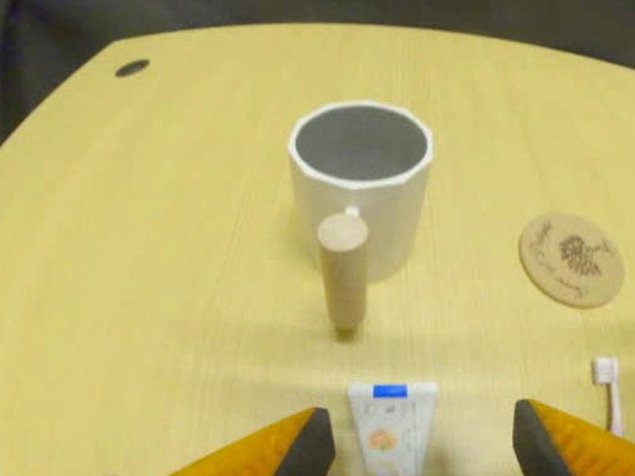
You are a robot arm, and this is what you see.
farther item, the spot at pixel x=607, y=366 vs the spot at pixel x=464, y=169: The spot at pixel x=464, y=169
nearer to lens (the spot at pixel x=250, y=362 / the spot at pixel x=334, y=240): The spot at pixel x=334, y=240
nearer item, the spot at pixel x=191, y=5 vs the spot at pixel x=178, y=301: The spot at pixel x=178, y=301
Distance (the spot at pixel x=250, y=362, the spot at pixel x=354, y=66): 43.3 cm
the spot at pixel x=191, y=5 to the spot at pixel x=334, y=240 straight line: 70.1 cm
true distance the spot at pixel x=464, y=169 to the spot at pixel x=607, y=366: 23.6 cm
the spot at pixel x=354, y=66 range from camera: 48.7 cm
